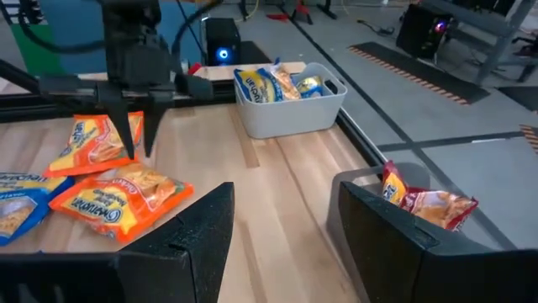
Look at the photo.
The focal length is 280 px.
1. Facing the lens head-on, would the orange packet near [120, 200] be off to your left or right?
right
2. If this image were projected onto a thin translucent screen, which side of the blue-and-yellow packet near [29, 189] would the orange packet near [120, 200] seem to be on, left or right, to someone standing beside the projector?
right
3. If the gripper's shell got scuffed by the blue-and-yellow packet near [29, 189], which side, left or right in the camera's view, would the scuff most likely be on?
left
